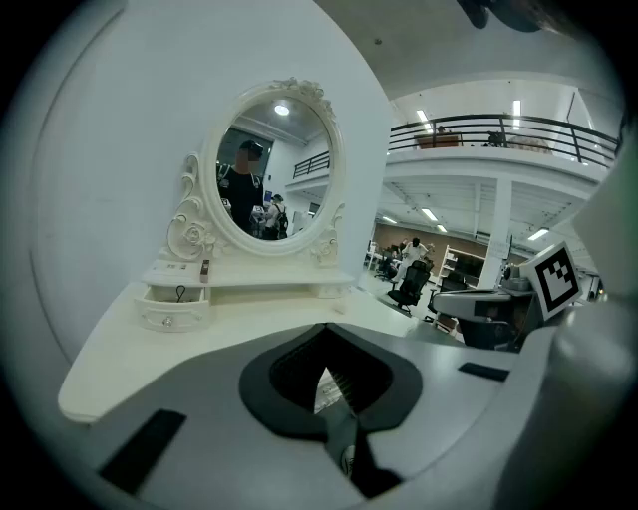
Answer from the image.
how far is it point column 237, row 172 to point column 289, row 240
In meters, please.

Roughly 0.31 meters in a straight line.

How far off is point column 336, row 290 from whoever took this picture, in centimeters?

Its depth is about 62 centimeters.

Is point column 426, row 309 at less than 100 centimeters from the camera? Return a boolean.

False

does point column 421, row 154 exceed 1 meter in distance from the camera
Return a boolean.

True

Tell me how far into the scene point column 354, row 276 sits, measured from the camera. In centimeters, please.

About 92 centimeters.

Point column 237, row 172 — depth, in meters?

Somewhere near 0.42 meters.

